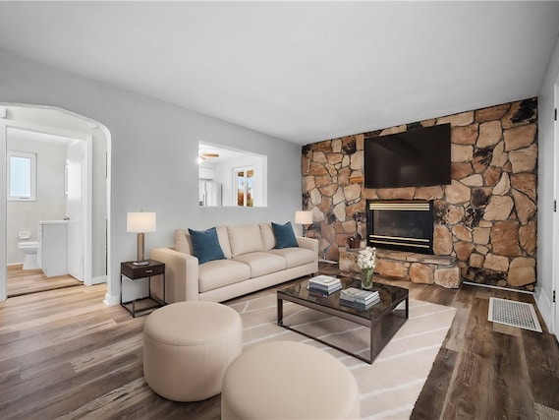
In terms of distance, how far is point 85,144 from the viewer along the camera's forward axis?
3896 millimetres

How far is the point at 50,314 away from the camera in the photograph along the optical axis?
9.10 feet

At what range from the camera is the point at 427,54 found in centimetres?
247

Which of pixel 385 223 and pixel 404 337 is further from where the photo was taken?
pixel 385 223

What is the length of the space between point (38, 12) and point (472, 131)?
194 inches

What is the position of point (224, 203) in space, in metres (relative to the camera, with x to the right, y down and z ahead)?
(-1.61, -0.20, 7.94)

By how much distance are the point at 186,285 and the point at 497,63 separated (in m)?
3.72

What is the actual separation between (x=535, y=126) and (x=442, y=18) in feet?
8.47

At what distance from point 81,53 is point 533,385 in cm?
425

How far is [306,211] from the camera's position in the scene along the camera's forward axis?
5193 millimetres

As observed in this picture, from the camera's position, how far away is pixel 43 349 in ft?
6.91

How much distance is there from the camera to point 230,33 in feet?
7.05

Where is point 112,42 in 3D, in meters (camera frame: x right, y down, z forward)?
(-1.39, -1.39, 2.25)

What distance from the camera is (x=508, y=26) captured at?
6.88 ft

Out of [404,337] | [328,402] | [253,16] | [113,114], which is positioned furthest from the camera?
[113,114]

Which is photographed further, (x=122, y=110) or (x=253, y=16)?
(x=122, y=110)

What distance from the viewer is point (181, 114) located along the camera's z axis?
368 cm

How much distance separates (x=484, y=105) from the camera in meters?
3.76

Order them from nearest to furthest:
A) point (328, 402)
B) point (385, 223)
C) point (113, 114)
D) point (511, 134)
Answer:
point (328, 402) < point (113, 114) < point (511, 134) < point (385, 223)

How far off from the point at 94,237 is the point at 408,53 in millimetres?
4480

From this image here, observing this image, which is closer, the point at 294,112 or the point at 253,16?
the point at 253,16

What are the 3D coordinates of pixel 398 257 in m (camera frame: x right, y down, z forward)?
(1.81, 0.72, 4.20)

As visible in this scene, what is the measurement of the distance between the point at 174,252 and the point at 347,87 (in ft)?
8.93
